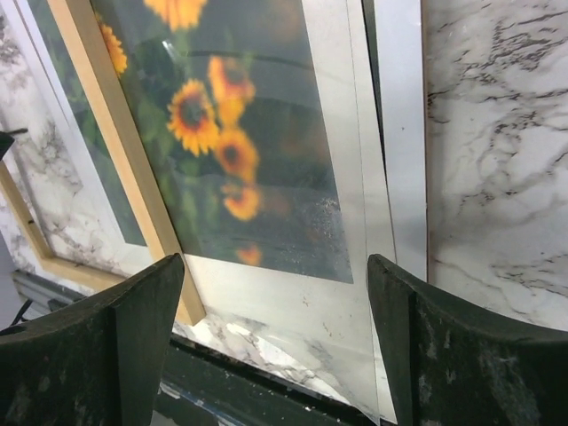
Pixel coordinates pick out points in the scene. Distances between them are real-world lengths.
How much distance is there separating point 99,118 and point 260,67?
0.458 feet

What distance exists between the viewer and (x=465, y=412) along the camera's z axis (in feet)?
0.236

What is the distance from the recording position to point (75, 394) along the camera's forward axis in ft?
0.240

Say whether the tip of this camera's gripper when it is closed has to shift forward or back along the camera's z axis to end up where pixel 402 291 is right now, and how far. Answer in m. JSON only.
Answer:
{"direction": "back", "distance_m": 0.046}

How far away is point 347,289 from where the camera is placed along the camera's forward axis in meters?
0.200

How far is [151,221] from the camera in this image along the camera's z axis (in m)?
0.258

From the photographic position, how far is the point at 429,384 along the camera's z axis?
8.5cm

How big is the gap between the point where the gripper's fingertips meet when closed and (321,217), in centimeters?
4.7

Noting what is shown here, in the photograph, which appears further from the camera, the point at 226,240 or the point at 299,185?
the point at 226,240

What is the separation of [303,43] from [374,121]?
4.5 cm

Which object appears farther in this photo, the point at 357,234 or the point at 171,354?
the point at 171,354

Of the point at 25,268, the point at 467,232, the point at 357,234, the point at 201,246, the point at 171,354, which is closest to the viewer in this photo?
the point at 467,232

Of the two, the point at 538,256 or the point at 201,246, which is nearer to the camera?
the point at 538,256

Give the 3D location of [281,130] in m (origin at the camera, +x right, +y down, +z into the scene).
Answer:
(-0.003, -0.042, 0.173)

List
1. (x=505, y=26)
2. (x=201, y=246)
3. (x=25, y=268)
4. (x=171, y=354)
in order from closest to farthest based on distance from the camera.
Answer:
1. (x=505, y=26)
2. (x=201, y=246)
3. (x=171, y=354)
4. (x=25, y=268)

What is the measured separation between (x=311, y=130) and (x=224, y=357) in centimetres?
23.1

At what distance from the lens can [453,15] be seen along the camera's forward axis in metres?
0.129

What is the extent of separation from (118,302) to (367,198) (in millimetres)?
117

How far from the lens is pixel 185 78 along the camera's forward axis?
19.5 cm

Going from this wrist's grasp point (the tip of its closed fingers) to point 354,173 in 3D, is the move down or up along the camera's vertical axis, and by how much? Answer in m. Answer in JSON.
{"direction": "up", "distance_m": 0.039}

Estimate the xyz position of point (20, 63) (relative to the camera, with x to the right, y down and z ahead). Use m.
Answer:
(-0.274, -0.157, 0.354)

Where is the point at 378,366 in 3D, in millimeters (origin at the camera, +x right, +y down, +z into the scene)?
(55, 91, 207)

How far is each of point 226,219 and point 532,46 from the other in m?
0.177

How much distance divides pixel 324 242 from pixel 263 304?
8.5cm

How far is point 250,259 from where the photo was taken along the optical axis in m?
0.235

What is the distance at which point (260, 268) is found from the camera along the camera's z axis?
0.777ft

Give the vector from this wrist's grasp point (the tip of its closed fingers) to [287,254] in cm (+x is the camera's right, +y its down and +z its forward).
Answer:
(0.6, 0.4, 6.3)
